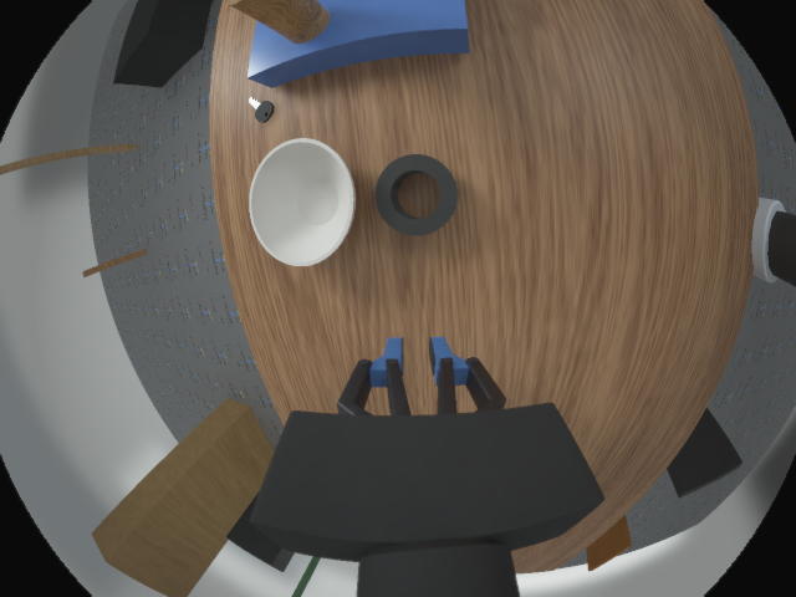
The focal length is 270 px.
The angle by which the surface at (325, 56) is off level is 89 degrees.
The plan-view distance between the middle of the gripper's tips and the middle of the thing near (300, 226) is 13 centimeters.
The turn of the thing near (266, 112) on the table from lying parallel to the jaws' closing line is 47 degrees.
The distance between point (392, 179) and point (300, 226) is 9 centimeters.
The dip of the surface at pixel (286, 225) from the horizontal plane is 43 degrees.
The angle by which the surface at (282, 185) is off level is 43 degrees.
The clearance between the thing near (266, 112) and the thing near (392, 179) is 13 centimeters.
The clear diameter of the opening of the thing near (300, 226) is 9 centimeters.
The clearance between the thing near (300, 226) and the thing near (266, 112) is 6 centimeters.
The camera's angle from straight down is 26 degrees.
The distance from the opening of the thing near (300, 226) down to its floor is 3 centimeters.
